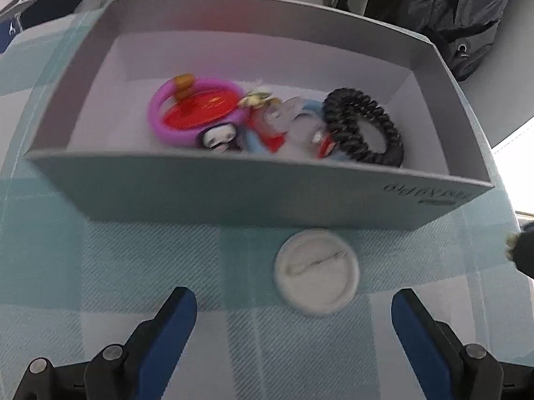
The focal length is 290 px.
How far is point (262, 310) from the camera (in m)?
0.13
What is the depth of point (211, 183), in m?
0.09
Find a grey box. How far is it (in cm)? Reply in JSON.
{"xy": [291, 56], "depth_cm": 14.8}
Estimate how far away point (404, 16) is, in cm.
32.9
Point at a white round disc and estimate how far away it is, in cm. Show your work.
Pixel: (317, 272)
Edges: (286, 241), (347, 302)
Size in pixels = sqrt((347 - 286)**2 + (302 - 241)**2) = 86 px
Real size ~ 4.2 cm
Depth = focal length * real size / size in pixels = 290 * 4.2 / 86 = 14.2 cm
